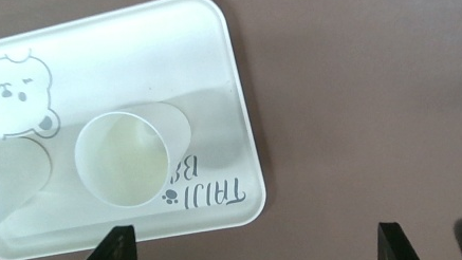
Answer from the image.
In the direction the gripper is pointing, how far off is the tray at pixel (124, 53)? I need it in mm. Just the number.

228

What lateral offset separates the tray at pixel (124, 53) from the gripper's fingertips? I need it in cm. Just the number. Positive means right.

-13.6

